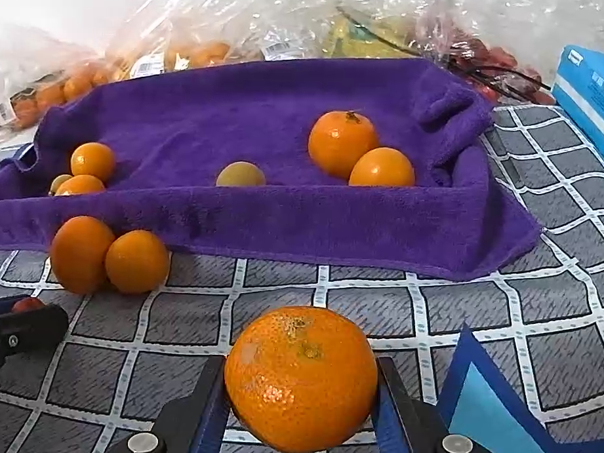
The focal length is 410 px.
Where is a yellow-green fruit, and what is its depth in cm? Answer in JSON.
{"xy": [239, 172], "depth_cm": 22.3}
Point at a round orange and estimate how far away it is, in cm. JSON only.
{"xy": [301, 367], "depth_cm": 9.5}
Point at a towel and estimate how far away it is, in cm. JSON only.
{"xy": [174, 130], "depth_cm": 32.1}
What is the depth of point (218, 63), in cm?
39.6
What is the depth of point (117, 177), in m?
0.274
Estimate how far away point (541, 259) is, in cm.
18.1
